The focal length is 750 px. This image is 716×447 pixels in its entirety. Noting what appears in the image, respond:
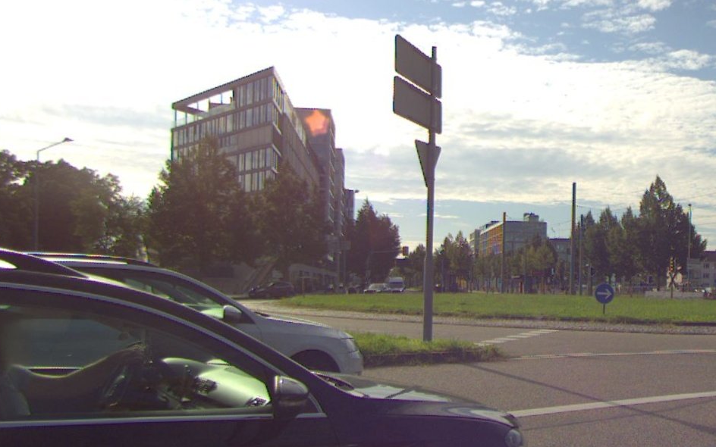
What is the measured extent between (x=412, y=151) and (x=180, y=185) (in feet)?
174

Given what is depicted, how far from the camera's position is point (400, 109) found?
40.4 feet

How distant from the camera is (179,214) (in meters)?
63.0

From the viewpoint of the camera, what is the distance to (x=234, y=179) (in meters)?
68.5

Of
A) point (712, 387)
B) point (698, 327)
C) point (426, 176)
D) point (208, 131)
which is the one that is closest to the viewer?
point (712, 387)

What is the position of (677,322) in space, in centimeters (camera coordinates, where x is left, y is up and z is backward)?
(-843, -249, -1856)

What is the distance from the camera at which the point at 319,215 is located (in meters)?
72.6

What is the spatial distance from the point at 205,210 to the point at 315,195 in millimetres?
13513

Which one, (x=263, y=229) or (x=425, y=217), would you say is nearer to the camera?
(x=425, y=217)

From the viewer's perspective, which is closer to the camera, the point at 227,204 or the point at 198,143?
the point at 227,204

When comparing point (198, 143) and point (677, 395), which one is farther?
point (198, 143)

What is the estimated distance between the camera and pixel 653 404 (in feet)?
25.6

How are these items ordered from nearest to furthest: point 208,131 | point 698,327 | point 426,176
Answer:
point 426,176, point 698,327, point 208,131

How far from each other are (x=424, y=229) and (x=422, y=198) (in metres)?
0.52

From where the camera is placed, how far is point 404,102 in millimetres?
12475

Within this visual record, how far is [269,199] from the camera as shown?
237 ft

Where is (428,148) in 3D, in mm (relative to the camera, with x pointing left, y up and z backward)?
(-1235, 1262, -13119)

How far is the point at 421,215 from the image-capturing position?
12937 mm

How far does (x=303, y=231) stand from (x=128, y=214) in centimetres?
1547

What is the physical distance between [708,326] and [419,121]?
974 cm

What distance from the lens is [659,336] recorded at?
15.4 meters

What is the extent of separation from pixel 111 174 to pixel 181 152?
8530 millimetres

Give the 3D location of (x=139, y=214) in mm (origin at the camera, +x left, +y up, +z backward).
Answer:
(15836, 519, -60252)
